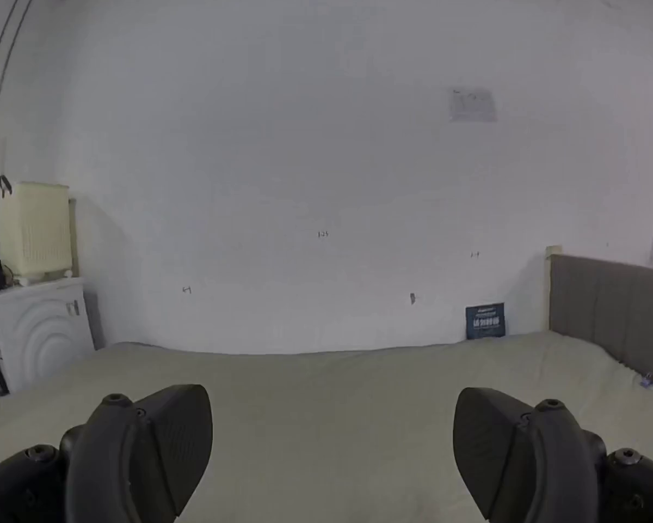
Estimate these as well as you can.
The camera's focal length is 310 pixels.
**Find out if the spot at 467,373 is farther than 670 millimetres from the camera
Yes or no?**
Yes.

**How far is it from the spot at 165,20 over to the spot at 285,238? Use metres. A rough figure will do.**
1.47 metres.

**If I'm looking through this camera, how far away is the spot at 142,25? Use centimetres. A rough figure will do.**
126 centimetres.

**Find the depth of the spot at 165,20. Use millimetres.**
1241 millimetres.

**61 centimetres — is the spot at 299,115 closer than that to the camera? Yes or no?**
No.

